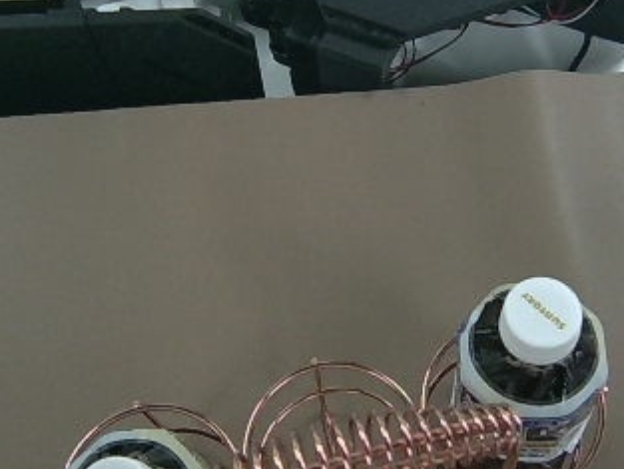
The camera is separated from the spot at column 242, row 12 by 74.1 cm.
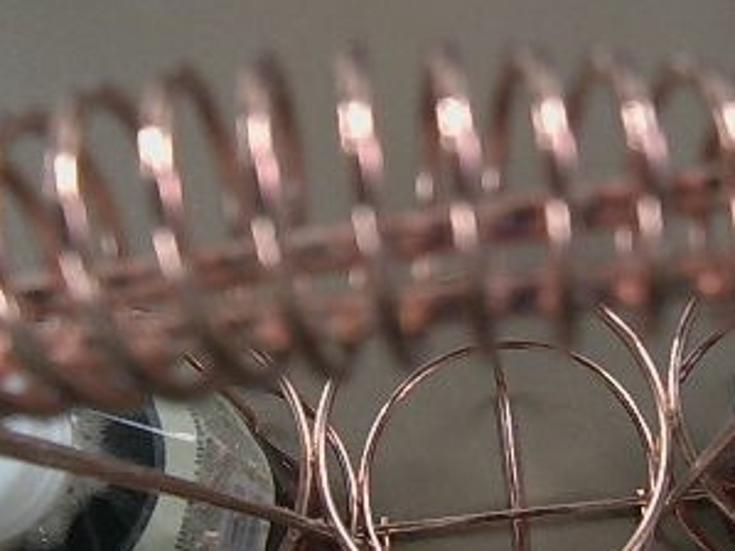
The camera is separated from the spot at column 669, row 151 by 41.3 cm.
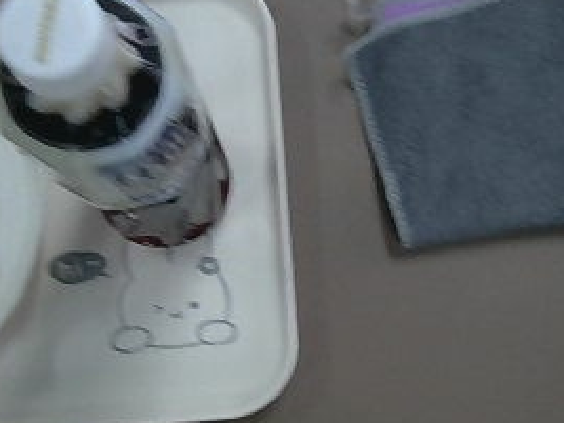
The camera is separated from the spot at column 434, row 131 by 47.9 cm.
